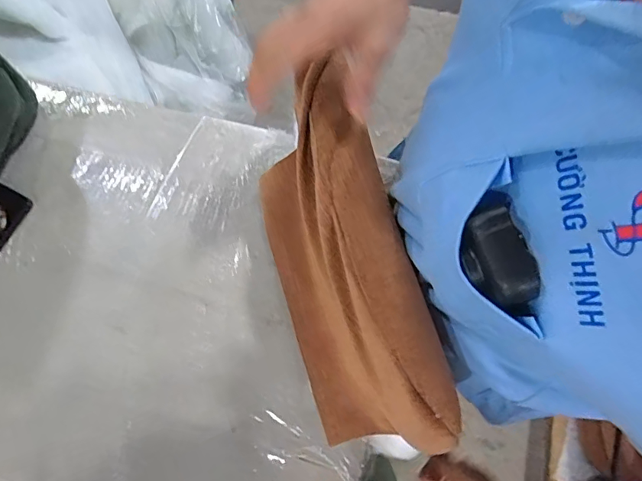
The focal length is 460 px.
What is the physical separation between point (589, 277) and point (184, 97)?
1180mm

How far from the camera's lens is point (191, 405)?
56.8 cm

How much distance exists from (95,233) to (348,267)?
41.0cm

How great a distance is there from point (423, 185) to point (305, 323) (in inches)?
11.67

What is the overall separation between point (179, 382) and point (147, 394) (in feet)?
0.14

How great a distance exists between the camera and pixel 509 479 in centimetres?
126.4

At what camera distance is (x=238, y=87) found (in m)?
1.40

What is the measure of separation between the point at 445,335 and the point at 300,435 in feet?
0.77

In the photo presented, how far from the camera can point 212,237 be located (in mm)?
633

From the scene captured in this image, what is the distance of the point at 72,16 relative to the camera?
1178 mm

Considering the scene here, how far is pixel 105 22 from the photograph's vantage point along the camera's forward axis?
4.219 feet

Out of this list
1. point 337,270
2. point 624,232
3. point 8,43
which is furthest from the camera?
point 8,43

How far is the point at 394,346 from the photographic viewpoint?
0.37 metres

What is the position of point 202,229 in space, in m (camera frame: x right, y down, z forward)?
(-0.166, -0.015, 0.636)

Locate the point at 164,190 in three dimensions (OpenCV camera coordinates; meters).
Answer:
(-0.225, -0.073, 0.650)

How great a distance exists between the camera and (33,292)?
1.954 feet

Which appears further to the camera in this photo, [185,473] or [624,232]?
[185,473]

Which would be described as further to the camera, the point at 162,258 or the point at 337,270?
the point at 162,258

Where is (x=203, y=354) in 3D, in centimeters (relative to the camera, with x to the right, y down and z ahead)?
(-15.1, 14.6, 58.6)

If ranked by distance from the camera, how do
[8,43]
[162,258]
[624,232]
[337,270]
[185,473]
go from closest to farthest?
[624,232]
[337,270]
[185,473]
[162,258]
[8,43]

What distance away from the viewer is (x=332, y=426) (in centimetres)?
52.2

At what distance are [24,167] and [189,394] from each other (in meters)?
0.40

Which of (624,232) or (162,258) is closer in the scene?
(624,232)
